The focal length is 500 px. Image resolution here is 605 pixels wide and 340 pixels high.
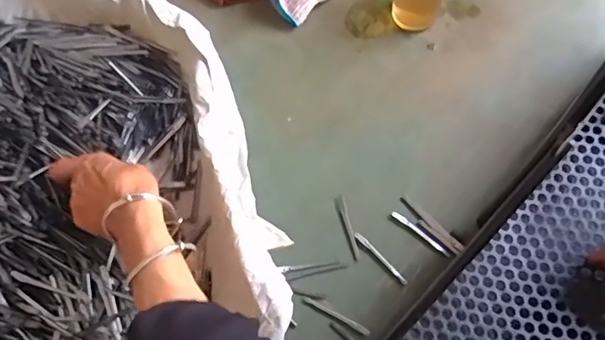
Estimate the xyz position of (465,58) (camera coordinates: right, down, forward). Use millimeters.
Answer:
(183, -126, 559)

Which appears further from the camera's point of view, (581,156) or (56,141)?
(56,141)

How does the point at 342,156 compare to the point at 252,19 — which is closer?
the point at 342,156

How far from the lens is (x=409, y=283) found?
18.66 inches

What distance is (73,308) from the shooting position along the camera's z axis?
1.576 feet

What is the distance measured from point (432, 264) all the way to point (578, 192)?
142 millimetres

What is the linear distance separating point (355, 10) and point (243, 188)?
0.26 meters

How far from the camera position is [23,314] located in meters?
0.47

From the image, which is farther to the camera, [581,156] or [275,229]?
[275,229]

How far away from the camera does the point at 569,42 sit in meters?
0.56

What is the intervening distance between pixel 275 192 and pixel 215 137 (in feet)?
0.27

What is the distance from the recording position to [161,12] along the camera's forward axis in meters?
0.54

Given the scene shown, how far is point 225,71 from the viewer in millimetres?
557

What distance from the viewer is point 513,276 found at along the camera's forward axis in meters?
0.41

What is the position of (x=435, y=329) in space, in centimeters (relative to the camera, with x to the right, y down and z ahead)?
(10.6, 12.7, 39.5)

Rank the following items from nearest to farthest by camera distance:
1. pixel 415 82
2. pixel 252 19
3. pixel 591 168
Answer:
pixel 591 168 < pixel 415 82 < pixel 252 19

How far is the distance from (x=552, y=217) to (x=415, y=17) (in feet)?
0.89

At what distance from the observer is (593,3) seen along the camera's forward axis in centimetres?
57.7

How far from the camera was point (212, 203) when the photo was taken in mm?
496

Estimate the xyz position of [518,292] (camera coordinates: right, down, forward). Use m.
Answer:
(0.175, 0.099, 0.401)

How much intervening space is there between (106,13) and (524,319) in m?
0.53

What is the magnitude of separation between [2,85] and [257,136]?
26.3cm

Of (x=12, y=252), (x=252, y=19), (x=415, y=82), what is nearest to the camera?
(x=12, y=252)
